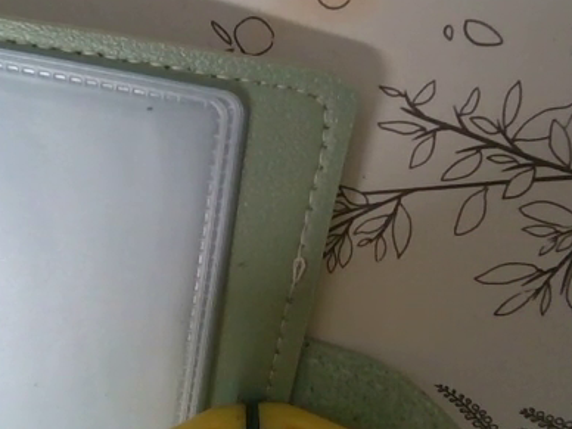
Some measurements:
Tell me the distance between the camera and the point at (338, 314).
Approximately 8.9 centimetres.

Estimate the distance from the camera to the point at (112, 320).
Approximately 9.0 centimetres.

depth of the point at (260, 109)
Approximately 7.9 centimetres.

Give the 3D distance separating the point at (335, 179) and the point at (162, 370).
Approximately 4.1 centimetres.

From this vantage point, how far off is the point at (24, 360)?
Approximately 9.5 centimetres.

